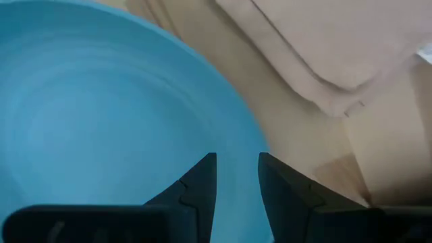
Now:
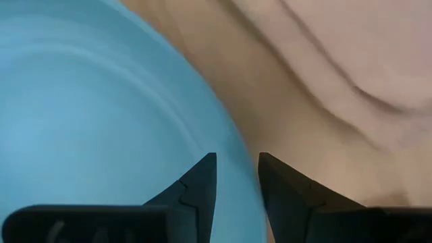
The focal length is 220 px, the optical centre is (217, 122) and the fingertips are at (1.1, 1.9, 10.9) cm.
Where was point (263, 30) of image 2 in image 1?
[245, 29]
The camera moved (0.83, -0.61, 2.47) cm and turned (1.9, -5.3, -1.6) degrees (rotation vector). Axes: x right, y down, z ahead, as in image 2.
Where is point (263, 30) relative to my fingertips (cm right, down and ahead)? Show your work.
Match in image 1: (245, 29)
Lens distortion: small
Corrected for the turn = (245, 29) rotated by (-1.9, 5.3, 1.6) degrees = (268, 37)
Disparity in y = 37 - 30 = 7 px, too small to triangulate
Depth by eye: about 10.4 cm
Right of the camera = (x - centre x) * depth / focal length = (263 - 217) * 10.4 / 220 = 2.2 cm
Down from the camera = (y - centre y) * depth / focal length = (30 - 122) * 10.4 / 220 = -4.3 cm
From the fingertips = (right, down, depth) - fingertips = (2.2, -4.3, 10.4) - (1.1, 1.9, 10.9) = (1.1, -6.2, -0.5) cm
Would the fingertips close on that exact spot? no
